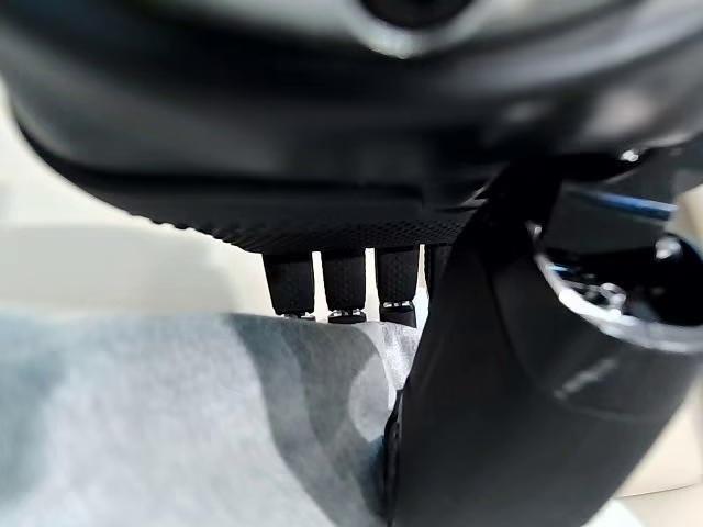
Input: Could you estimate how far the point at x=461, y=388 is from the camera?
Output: Approx. 6.1 cm
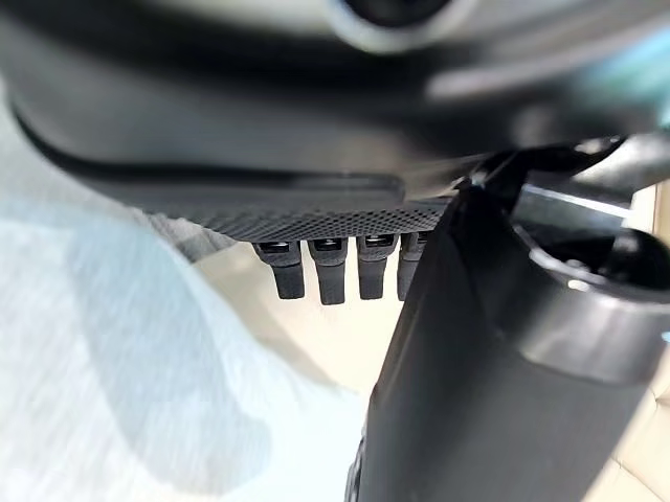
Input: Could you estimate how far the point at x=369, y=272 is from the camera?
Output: Approx. 16.2 cm
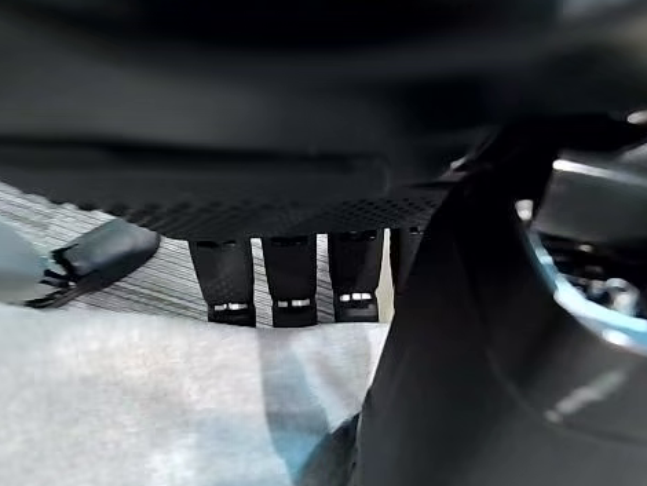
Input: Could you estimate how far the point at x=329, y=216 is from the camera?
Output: Approx. 9.2 cm
